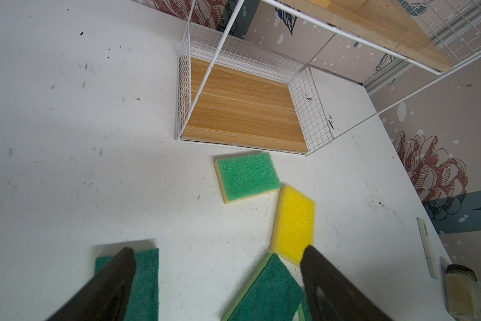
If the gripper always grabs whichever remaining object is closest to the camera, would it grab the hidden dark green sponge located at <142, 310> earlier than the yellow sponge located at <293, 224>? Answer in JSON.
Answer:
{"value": "yes"}
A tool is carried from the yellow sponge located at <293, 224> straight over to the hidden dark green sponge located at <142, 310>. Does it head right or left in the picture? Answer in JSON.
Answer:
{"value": "left"}
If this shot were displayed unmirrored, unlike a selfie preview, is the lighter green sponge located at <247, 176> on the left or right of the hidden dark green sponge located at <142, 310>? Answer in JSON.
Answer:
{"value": "right"}
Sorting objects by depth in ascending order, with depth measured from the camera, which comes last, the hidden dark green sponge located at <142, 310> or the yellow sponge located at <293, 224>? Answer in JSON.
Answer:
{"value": "the yellow sponge"}
